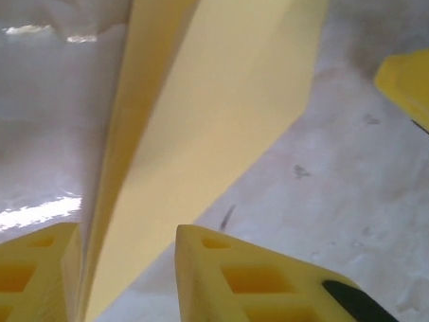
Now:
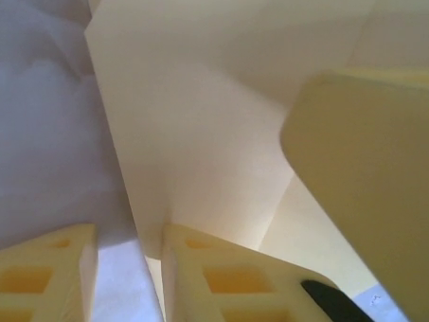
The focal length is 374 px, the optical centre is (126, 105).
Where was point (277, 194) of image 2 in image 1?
[217, 146]
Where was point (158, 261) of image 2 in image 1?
[125, 191]
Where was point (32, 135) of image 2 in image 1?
[34, 79]
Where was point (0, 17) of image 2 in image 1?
out of view
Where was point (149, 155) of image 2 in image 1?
[115, 102]
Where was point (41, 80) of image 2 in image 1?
[41, 40]
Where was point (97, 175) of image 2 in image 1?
[78, 114]
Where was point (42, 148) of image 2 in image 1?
[40, 89]
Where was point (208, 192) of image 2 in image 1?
[161, 138]
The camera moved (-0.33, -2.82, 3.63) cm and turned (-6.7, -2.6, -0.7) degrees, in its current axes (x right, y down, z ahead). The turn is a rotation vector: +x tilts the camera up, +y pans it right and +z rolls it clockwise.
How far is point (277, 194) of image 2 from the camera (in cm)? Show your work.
Match in image 1: (217, 146)
Lens distortion: small
With the camera's turn undone = (217, 146) rotated by (6.7, 2.6, 0.7) degrees = (234, 104)
Disparity in y = 104 - 194 = -90 px
Pixels from centre = 104 - 105 = -1 px
Depth = (focal length * move down - pixels from centre * move ahead) / disparity = (374 * (-2.82) - (-1) * 3.63) / (-90) = (-1054.68 - (-3.63)) / (-90) = -1051.05 / (-90) = 11.7 cm
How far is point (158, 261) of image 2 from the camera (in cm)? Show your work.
Match in image 1: (125, 191)
Lens distortion: small
With the camera's turn undone = (125, 191) rotated by (6.7, 2.6, 0.7) degrees = (141, 146)
Disparity in y = 146 - 261 = -115 px
Pixels from centre = 146 - 105 = 41 px
Depth = (focal length * move down - pixels from centre * move ahead) / disparity = (374 * (-2.82) - 41 * 3.63) / (-115) = (-1054.68 - 148.83) / (-115) = -1203.51 / (-115) = 10.5 cm
